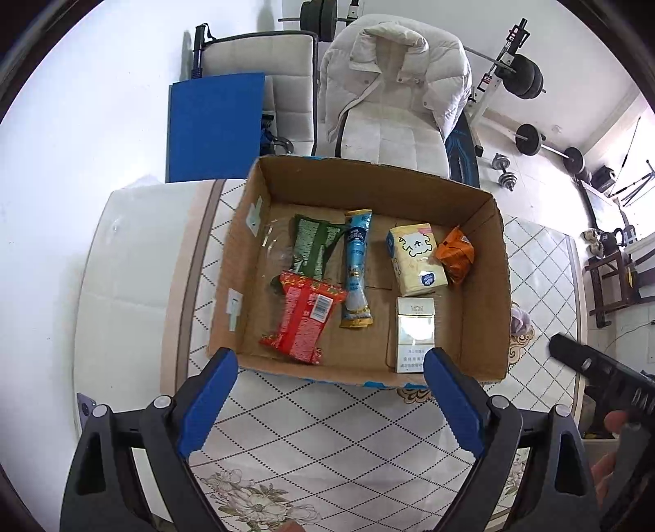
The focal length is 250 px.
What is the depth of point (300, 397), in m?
0.324
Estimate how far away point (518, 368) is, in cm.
34.2
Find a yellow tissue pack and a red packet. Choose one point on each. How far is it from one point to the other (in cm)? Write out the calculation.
Yellow tissue pack: pixel (415, 260), depth ≈ 32.4 cm
Red packet: pixel (305, 317), depth ≈ 30.2 cm
Difference in the image plane ≈ 16.3 cm
Depth difference = 32.4 - 30.2 = 2.2 cm
Distance = √(difference in the image plane² + depth difference²) = √(16.3² + 2.2²) = 16.4 cm
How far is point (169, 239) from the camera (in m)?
0.379
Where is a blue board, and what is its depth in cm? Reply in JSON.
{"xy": [215, 126], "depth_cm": 59.4}
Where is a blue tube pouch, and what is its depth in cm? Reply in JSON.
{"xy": [358, 266], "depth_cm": 34.7}
